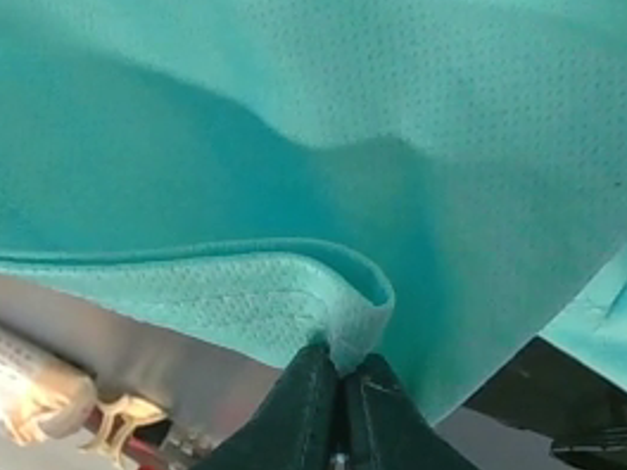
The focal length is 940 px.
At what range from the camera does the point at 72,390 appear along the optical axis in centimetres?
76.1

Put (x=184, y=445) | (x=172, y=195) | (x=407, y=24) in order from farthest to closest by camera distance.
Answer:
1. (x=184, y=445)
2. (x=172, y=195)
3. (x=407, y=24)

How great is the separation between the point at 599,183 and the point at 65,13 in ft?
0.341

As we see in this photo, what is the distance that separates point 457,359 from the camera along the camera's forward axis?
148 millimetres

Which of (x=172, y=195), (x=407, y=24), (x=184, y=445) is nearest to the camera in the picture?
(x=407, y=24)

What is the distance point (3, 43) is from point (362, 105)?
76 mm

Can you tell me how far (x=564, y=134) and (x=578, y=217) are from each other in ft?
0.042

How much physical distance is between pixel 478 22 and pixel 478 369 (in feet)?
0.175

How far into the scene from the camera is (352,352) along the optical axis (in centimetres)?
14.0

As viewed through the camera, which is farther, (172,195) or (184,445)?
(184,445)

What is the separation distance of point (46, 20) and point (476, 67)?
0.086m

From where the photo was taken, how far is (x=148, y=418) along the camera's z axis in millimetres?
800

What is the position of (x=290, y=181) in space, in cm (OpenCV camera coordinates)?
(-0.4, -0.9, 16.5)

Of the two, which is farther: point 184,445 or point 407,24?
point 184,445

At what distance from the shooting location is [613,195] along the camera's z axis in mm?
135

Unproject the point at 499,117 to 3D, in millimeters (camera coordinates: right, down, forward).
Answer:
(29, -18, 142)

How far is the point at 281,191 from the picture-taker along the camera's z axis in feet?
0.539

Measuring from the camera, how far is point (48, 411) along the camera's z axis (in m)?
0.756

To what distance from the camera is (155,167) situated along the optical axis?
0.564 feet

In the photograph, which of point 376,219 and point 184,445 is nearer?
point 376,219

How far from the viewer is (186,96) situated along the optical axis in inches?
6.82

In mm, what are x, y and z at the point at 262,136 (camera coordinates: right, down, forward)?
(-9, -18, 168)

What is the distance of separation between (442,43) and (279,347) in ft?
0.179
